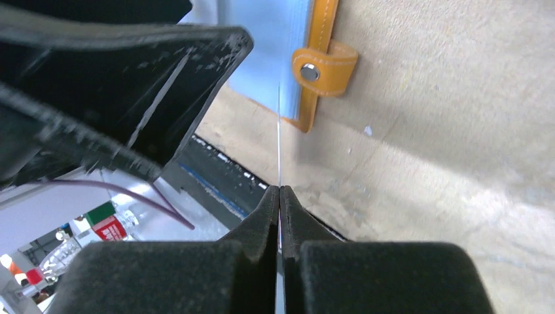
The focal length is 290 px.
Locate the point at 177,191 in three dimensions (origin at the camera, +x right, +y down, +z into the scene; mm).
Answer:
(-156, 45, 419)

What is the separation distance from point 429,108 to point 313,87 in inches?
2.28

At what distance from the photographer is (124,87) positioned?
0.114 meters

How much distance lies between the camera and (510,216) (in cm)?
13.7

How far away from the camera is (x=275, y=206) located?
11.2cm

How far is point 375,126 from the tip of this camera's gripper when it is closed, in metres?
0.067

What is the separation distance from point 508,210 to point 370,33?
109 mm

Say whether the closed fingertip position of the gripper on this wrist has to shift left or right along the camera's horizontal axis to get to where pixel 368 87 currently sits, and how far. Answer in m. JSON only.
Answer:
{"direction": "right", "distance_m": 0.048}

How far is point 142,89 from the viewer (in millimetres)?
119

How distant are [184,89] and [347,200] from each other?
0.133 metres

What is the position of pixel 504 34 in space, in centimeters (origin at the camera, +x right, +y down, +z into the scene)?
(8.5, -4.9, 10.8)

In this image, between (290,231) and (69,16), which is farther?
(69,16)

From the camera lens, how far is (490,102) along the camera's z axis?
4.75 inches

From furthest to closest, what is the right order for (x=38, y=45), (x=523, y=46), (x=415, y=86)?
(x=415, y=86) > (x=523, y=46) > (x=38, y=45)

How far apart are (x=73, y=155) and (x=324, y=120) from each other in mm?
135

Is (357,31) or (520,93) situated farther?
(357,31)

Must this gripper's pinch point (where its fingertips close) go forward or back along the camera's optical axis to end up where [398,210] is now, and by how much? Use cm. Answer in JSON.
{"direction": "forward", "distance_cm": 3.0}

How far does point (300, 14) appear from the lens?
14.3 cm

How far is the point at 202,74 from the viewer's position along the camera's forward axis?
13.5cm

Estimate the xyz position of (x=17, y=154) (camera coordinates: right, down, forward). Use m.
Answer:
(-0.092, -0.002, 0.098)

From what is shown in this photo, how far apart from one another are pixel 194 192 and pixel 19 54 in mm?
301

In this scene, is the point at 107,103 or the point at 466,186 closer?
the point at 107,103

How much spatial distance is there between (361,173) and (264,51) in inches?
3.86

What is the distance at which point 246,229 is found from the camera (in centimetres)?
8.7

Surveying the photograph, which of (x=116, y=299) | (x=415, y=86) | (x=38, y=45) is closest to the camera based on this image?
(x=116, y=299)

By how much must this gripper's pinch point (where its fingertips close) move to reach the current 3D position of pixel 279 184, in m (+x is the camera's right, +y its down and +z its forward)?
(-0.001, 0.004, 0.098)

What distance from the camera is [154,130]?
13.2 centimetres
